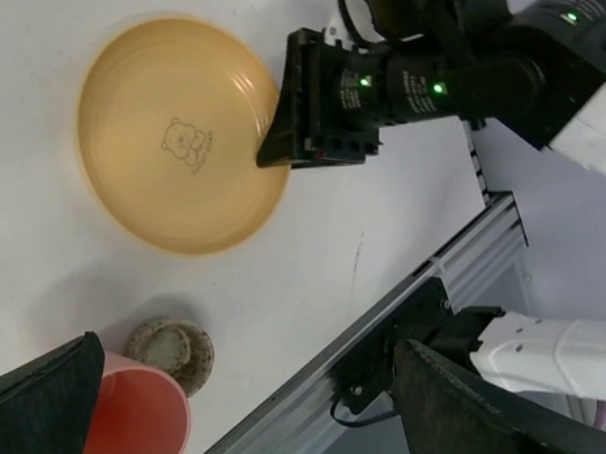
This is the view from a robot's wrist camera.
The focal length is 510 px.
Question: Assuming grippers parked at each side edge of the image and the closer one picks things up, will the left gripper pick up the pink cup?
A. yes B. no
Answer: A

Question: Relative to the gripper in the camera image, which side does the pink cup occupy, left or right?
A. right B. left
Answer: B

